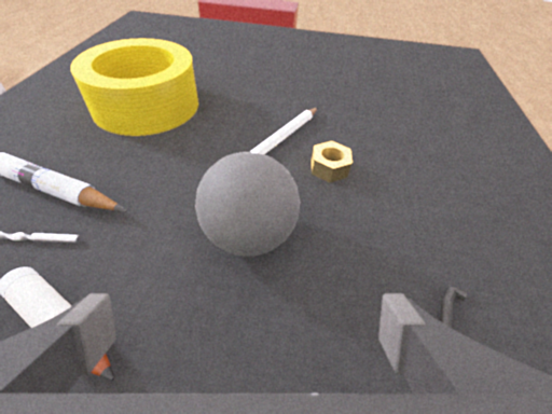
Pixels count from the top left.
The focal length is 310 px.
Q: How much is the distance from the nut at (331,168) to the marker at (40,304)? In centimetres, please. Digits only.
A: 21.1
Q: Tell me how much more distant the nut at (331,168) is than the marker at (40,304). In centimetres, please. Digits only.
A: 9.0
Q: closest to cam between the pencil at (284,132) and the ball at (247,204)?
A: ball
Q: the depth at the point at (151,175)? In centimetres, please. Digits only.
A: 26.1
